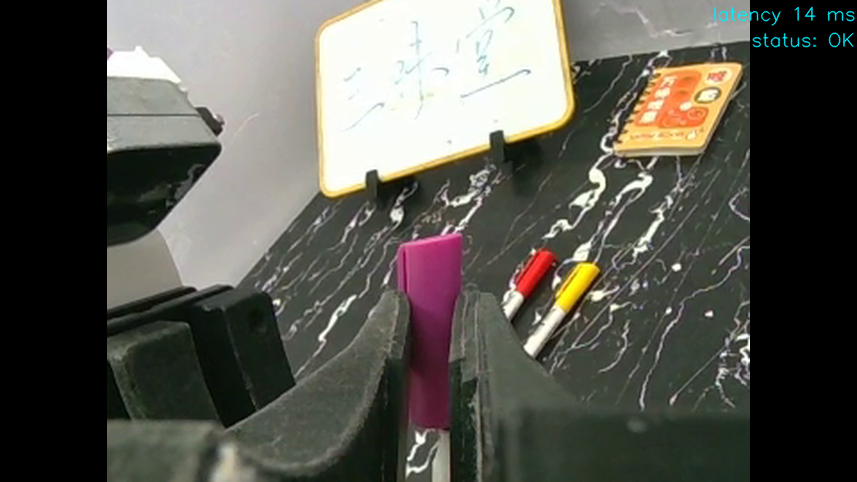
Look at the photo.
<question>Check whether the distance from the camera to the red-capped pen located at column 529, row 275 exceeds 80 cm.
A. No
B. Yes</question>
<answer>A</answer>
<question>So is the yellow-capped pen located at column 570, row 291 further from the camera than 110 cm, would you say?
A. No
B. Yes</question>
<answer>A</answer>
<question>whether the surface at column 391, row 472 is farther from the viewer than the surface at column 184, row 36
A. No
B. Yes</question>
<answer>A</answer>
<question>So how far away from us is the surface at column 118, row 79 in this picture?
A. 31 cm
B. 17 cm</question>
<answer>B</answer>
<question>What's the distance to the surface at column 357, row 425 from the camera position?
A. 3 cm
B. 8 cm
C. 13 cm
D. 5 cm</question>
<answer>B</answer>
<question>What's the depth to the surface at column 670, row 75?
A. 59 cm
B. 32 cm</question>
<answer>A</answer>
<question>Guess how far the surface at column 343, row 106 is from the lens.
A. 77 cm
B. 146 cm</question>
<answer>A</answer>
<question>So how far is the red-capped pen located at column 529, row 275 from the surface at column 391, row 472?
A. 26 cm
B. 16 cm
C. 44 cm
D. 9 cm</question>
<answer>C</answer>
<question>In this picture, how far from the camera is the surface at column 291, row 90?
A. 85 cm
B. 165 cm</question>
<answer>A</answer>
